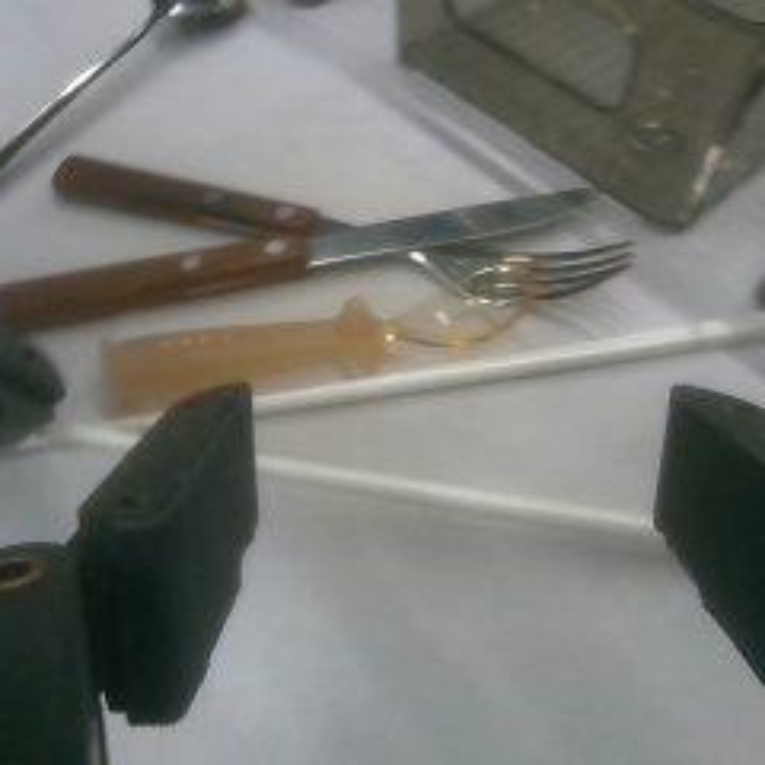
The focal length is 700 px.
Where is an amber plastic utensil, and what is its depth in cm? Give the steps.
Location: (167, 364)
Edges: (107, 378), (531, 307)
Size in the image = sqrt((531 - 107)^2 + (378 - 307)^2) = 430 px
Physical size ≈ 13.0 cm
Depth = focal length * physical size / size in the image = 700 * 13.0 / 430 = 21.2 cm
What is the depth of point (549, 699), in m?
0.162
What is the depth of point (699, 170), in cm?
22.3
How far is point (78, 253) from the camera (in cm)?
23.8
